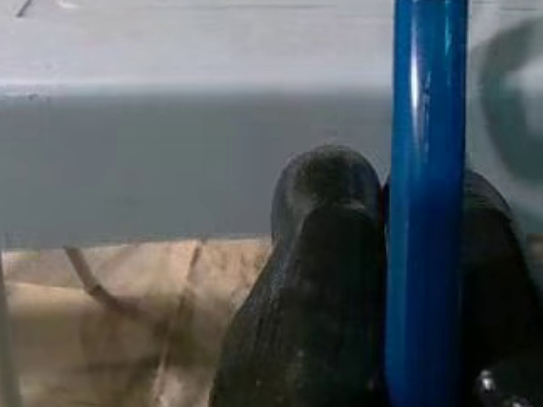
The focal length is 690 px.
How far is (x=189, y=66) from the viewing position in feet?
0.481

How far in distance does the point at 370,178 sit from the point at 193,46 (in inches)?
2.97

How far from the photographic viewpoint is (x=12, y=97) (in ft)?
0.473

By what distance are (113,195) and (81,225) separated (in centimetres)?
1.1

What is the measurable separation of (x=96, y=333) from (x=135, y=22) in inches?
36.81

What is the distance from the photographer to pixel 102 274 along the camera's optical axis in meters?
1.124

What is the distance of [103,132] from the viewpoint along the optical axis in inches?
5.74

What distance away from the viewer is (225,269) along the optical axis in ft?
3.658

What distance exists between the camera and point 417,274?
0.059m

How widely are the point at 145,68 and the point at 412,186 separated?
9.9cm

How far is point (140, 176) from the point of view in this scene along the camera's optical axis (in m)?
0.151

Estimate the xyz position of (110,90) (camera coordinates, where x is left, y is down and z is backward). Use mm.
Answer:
(33, -23, -143)

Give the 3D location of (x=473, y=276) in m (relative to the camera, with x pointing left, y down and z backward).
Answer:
(-0.020, 0.007, -0.067)

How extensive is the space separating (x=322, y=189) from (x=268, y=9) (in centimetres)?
9.6

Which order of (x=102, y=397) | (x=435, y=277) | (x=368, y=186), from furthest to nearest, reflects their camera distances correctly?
(x=102, y=397) > (x=368, y=186) > (x=435, y=277)

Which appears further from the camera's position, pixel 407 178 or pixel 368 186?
pixel 368 186

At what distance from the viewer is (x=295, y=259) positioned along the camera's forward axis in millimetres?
71

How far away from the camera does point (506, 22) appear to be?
161 mm

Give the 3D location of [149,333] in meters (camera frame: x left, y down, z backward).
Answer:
(0.175, 0.186, -1.038)

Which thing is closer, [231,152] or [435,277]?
[435,277]

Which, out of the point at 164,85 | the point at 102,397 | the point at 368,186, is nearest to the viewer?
the point at 368,186

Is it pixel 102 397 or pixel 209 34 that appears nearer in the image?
pixel 209 34
